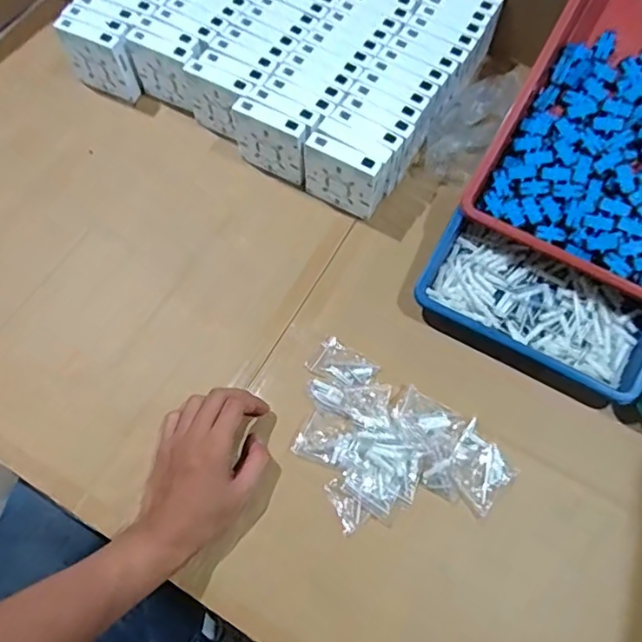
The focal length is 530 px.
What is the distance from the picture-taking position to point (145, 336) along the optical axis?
59.8 centimetres

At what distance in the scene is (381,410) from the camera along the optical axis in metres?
0.523

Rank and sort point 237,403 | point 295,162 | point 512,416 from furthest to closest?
point 295,162 → point 512,416 → point 237,403

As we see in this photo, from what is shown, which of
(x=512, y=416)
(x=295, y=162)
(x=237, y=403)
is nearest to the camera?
(x=237, y=403)

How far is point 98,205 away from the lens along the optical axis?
642mm

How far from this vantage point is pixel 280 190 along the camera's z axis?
67.0cm

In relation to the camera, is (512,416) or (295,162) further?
(295,162)

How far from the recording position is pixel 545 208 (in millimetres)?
562

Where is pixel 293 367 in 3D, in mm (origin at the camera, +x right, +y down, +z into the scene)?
(-29, 49, 561)

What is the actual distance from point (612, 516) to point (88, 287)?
59.4 centimetres

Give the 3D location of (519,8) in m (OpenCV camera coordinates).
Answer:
(0.251, -0.394, 0.670)

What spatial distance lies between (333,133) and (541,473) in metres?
0.416

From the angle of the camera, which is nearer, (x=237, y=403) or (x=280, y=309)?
(x=237, y=403)

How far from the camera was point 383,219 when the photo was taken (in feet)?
2.101

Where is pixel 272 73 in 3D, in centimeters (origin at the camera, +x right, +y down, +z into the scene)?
(-5.7, -28.9, 62.1)

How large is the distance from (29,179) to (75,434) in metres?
0.324

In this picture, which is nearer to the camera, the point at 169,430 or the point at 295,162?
the point at 169,430

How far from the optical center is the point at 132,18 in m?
0.659

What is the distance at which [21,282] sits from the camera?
0.596 m

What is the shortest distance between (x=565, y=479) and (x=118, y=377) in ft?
1.543

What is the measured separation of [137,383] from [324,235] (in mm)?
269

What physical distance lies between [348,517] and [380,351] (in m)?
0.174

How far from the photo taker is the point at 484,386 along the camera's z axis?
0.563m
